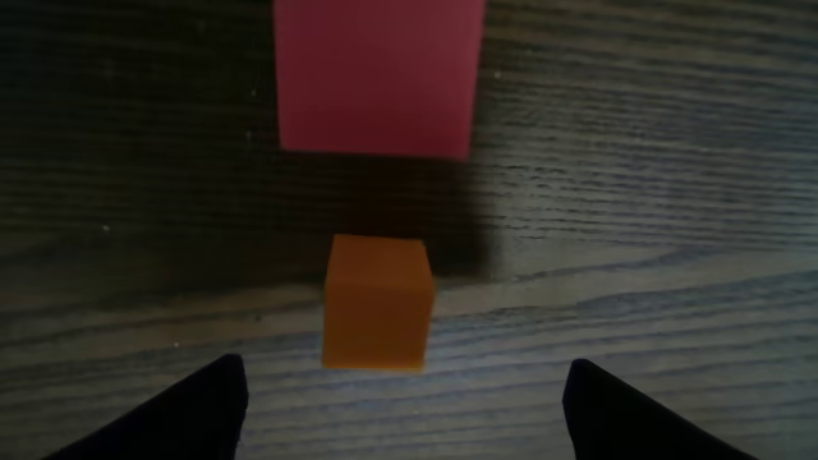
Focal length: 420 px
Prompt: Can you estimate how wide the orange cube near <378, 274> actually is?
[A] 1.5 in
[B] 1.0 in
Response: [B] 1.0 in

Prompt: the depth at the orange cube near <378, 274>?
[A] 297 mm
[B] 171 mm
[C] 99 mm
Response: [C] 99 mm

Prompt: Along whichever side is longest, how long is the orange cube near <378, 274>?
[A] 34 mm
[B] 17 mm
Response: [A] 34 mm

